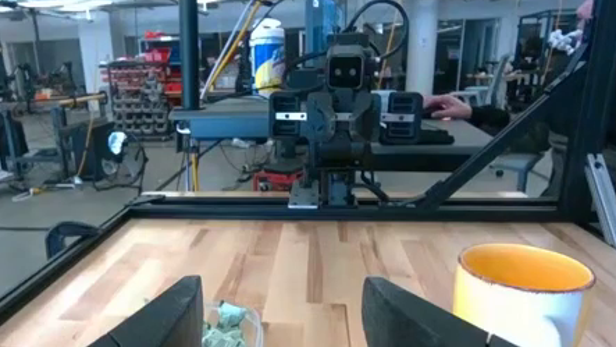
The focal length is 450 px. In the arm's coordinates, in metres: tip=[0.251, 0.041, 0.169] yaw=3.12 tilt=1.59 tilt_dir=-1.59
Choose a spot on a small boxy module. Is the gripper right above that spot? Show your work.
Small boxy module: at (346, 66)
Spot straight below the gripper: below the image
Error right in the image ≈ 0.104 m
Error up in the image ≈ 0.430 m
Image right, in the arm's axes = (cos(yaw), sin(yaw)) = (cos(3.12), sin(3.12)) = (-1.000, 0.022)
Image up, in the arm's axes = (-sin(yaw), cos(yaw)) = (-0.022, -1.000)
Move = error right * image right + error up * image up = 0.104 * (-1.000, 0.022) + 0.430 * (-0.022, -1.000) = (-0.113, -0.428) m
Target = tip + move = (0.251, 0.041) + (-0.113, -0.428) = (0.138, -0.387) m
Length of the move = sqrt((-0.113)^2 + (-0.428)^2) = 0.443 m
Lined up (within 0.02 m)? 0.443 >= 0.02, so no
